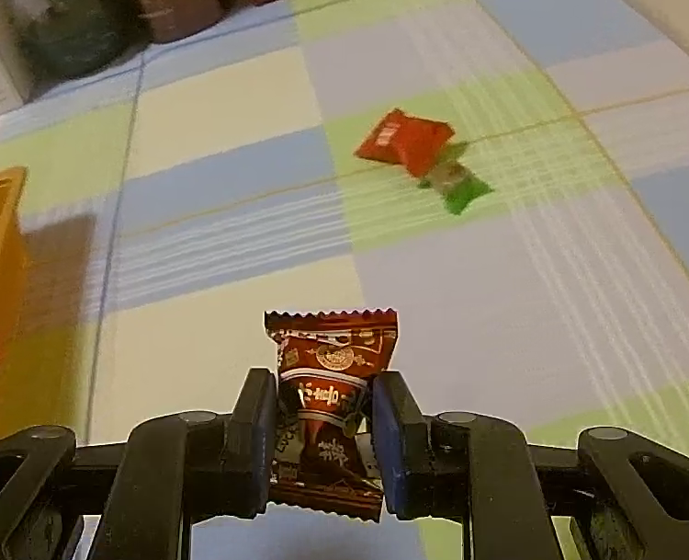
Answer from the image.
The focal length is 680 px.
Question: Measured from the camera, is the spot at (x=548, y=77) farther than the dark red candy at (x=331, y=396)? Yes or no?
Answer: Yes.

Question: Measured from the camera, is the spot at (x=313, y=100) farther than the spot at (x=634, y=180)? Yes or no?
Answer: Yes.

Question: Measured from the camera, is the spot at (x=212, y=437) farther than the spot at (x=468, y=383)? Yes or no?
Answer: No.

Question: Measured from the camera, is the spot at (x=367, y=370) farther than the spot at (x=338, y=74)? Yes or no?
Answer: No.

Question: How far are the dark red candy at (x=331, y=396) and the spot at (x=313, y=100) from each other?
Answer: About 44.0 centimetres.

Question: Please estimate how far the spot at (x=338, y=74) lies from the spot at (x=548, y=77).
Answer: About 18.2 centimetres.

